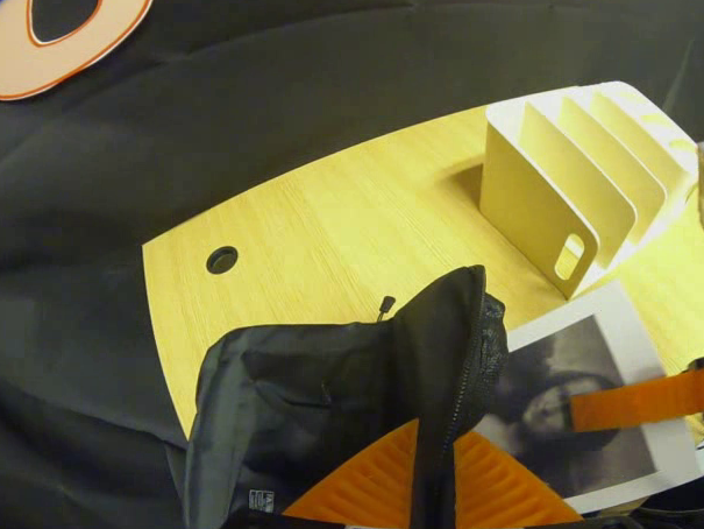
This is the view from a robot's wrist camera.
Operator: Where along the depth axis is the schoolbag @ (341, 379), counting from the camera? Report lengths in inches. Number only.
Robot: 14.6
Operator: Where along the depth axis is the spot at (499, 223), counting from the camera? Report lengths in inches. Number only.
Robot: 20.5
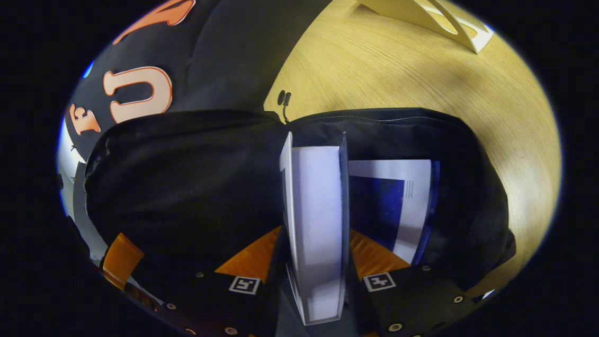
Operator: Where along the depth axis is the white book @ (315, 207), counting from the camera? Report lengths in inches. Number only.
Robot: 3.8
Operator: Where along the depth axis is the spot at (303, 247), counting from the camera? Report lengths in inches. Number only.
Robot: 3.7
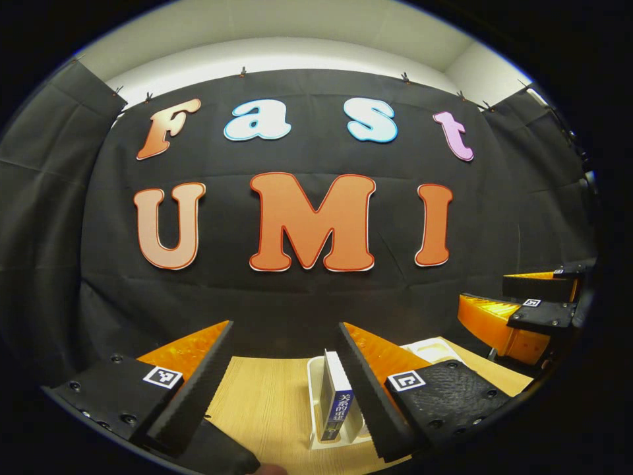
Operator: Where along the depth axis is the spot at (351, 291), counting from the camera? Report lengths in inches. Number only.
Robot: 24.7
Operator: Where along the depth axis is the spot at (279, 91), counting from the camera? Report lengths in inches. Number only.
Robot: 23.4
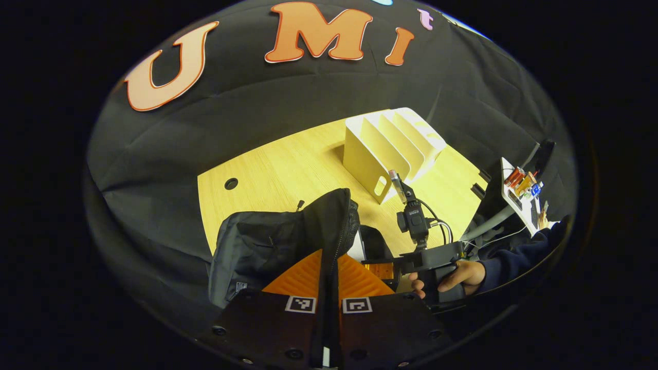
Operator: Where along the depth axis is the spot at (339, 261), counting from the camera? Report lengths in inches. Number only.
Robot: 4.6
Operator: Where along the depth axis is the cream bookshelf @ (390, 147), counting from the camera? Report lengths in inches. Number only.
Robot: 17.8
